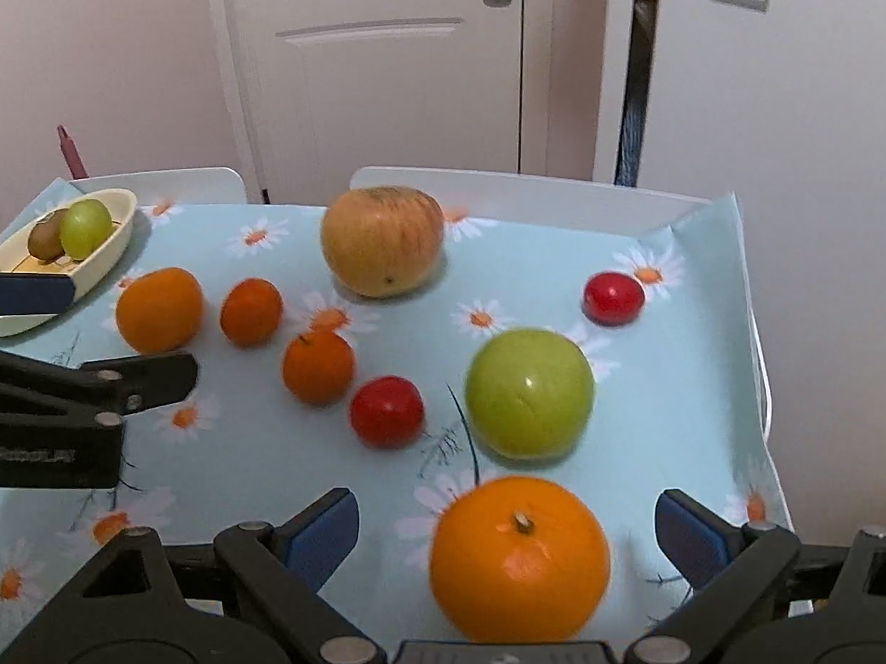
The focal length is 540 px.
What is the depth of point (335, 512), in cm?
11.9
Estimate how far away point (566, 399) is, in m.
0.21
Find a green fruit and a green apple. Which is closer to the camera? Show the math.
Green fruit: at (87, 225), depth ≈ 33.6 cm
Green apple: at (529, 390), depth ≈ 20.7 cm
Compare the depths: 20.7 < 33.6
Answer: green apple
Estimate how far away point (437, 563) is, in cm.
16.5
